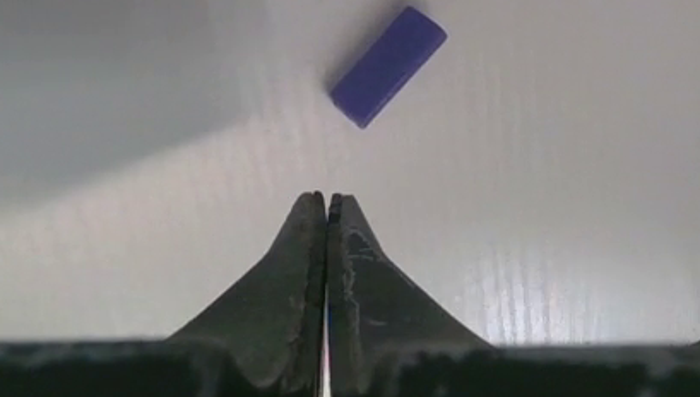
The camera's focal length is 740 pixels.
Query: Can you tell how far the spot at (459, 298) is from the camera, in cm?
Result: 22.6 cm
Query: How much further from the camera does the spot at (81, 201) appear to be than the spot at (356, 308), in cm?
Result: 7.1 cm
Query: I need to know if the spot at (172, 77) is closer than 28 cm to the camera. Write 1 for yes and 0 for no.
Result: 1
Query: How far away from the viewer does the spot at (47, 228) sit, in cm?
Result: 15.9 cm
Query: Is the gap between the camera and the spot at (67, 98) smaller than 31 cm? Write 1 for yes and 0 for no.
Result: 1
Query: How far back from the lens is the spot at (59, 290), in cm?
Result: 16.7 cm
